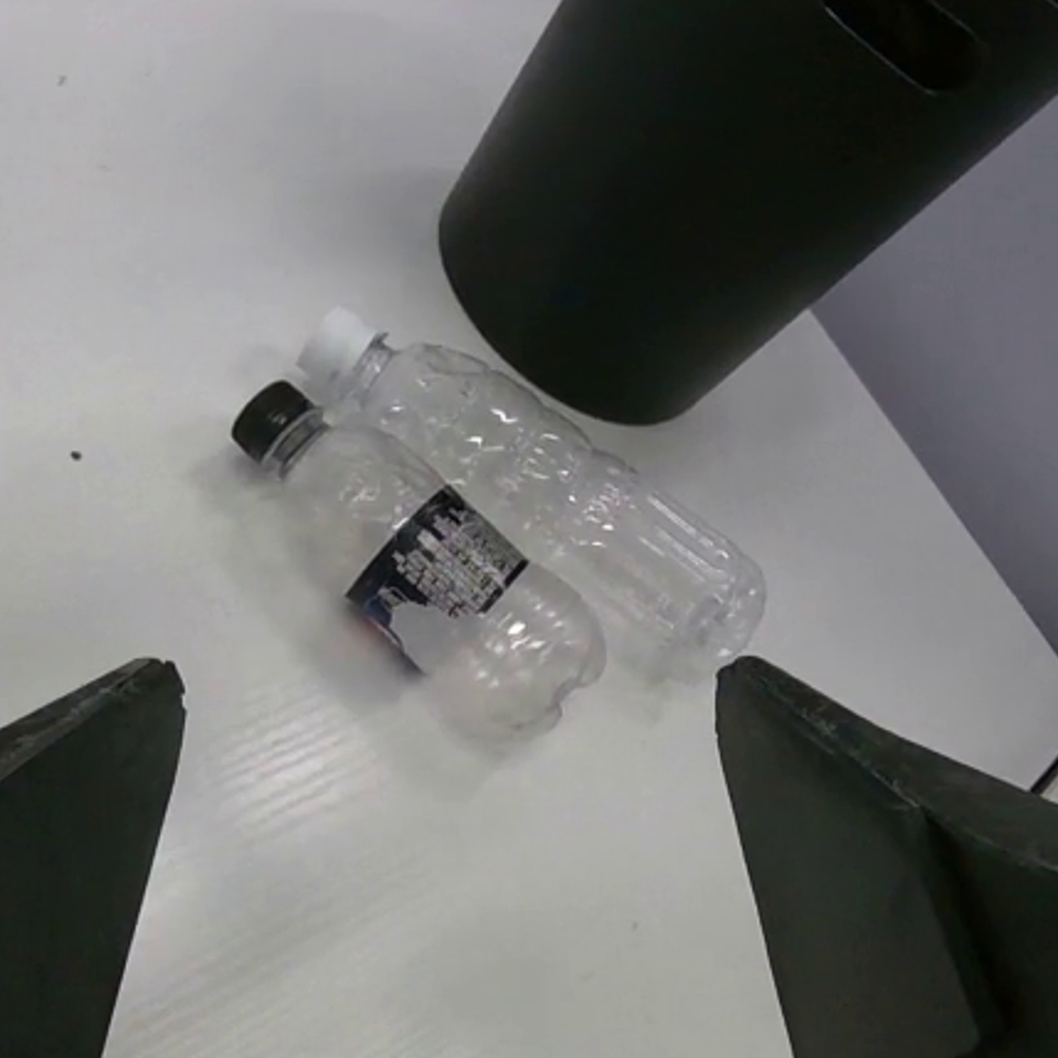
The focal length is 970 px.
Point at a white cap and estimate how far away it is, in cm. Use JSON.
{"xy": [336, 348], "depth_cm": 37.2}
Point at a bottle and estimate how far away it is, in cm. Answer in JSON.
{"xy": [506, 639], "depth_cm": 33.3}
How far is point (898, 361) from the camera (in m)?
0.694
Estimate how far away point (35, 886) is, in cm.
10.2
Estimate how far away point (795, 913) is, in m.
0.117
